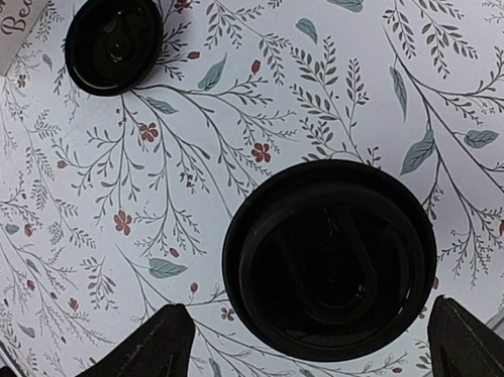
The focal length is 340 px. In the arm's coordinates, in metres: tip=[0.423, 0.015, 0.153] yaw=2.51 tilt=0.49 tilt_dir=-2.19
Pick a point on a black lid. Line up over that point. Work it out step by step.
Black lid: pixel (114, 38)
Going straight down, the gripper lands at: (308, 291)
Error right in the image ≈ -0.154 m
Error up in the image ≈ 0.153 m
Image right, in the arm's axes = (cos(yaw), sin(yaw)) = (cos(2.51), sin(2.51)) = (-0.807, 0.590)
Image up, in the arm's axes = (-sin(yaw), cos(yaw)) = (-0.590, -0.807)
Move = error right × image right + error up × image up = -0.154 × (-0.807, 0.590) + 0.153 × (-0.590, -0.807) = (0.034, -0.214) m
Target = tip + move = (0.423, 0.015) + (0.034, -0.214) = (0.457, -0.199) m
Distance to move = √(0.034² + (-0.214)²) = 0.217 m
Lined up already (within 0.02 m)? 0.217 ≥ 0.02, so no
